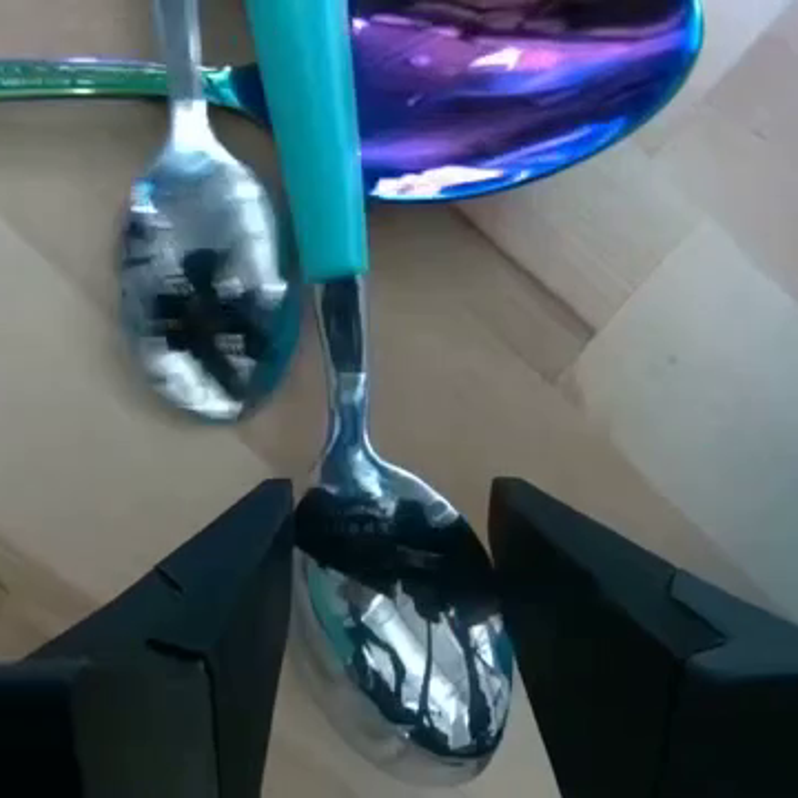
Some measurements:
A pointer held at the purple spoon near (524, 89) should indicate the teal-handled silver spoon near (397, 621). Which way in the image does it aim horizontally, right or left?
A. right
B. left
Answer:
B.
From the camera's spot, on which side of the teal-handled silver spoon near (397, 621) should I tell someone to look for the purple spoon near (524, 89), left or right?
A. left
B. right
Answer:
B.
